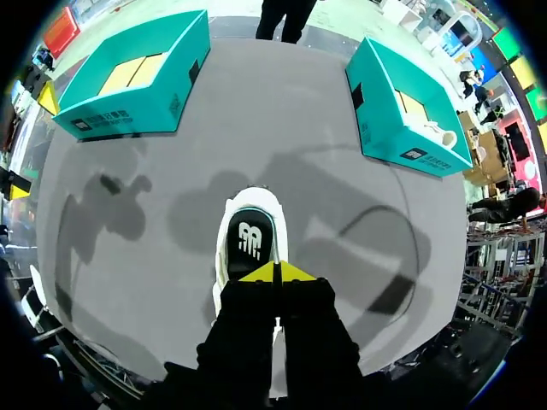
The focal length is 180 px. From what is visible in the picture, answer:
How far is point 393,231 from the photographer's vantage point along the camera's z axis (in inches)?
13.76

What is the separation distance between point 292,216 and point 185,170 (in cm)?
21.1

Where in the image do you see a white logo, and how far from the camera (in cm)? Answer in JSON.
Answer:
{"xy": [249, 240], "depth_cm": 22.5}

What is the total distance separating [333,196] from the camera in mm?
337

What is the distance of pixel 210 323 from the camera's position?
0.835 feet

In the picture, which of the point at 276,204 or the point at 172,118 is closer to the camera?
the point at 276,204

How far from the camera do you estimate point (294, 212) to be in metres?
0.318

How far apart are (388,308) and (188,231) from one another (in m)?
0.475

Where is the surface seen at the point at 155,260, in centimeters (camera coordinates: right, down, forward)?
(-22.2, 11.6, 25.8)

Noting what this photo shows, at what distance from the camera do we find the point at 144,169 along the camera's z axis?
282mm

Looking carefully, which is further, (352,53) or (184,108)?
(352,53)

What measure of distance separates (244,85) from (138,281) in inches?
18.44

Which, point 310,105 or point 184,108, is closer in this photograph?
point 184,108

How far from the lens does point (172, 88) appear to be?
24.0 cm

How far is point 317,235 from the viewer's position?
318 millimetres

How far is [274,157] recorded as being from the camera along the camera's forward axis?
0.330 metres

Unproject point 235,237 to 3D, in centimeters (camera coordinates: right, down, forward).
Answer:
(-5.4, 5.3, 22.4)

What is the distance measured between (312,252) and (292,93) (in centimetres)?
34.1
